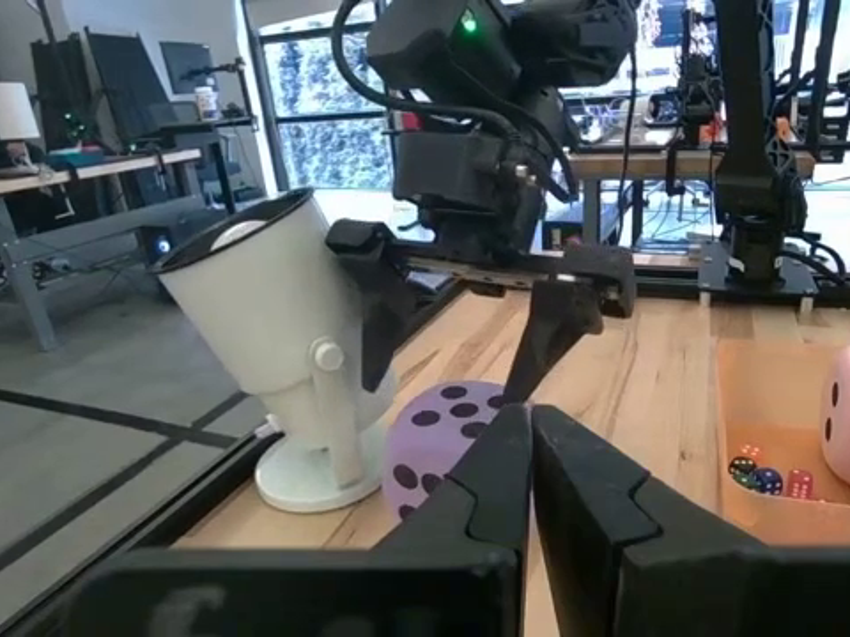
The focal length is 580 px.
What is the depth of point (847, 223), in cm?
330.0
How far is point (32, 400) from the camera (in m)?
2.40
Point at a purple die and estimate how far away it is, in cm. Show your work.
Position in the image: (448, 414)
Edges: (383, 491), (474, 382)
Span in pixels = √((474 − 383)² + (491 − 382)²) = 142 px
Real span ≈ 8.5 cm
Depth = focal length × real span / span in pixels = 580 × 8.5 / 142 = 34.7 cm
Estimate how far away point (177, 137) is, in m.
3.58
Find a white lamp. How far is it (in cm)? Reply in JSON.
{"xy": [255, 282], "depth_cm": 32.4}
